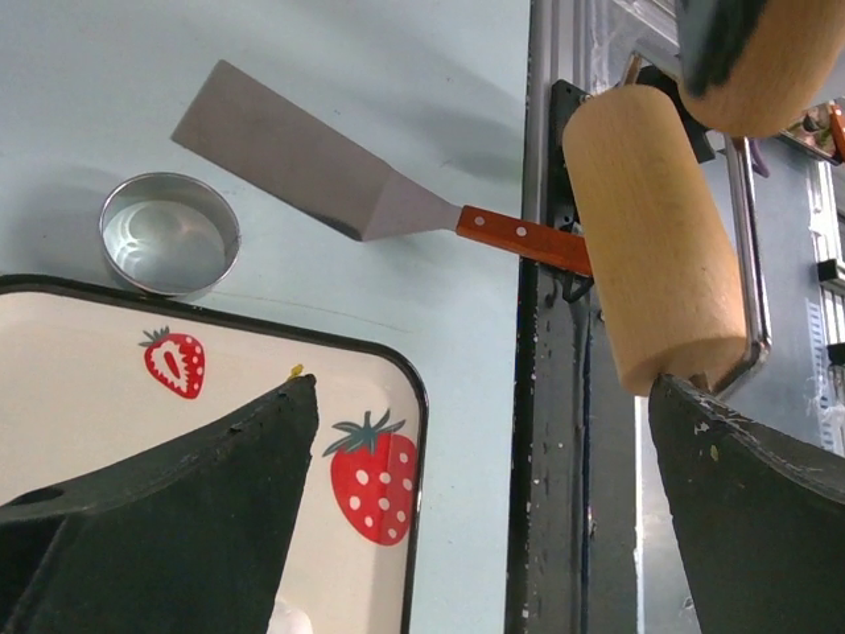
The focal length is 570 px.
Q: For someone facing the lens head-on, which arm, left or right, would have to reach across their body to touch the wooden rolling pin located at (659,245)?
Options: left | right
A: right
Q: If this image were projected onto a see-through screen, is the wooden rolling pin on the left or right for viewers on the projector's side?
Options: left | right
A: right
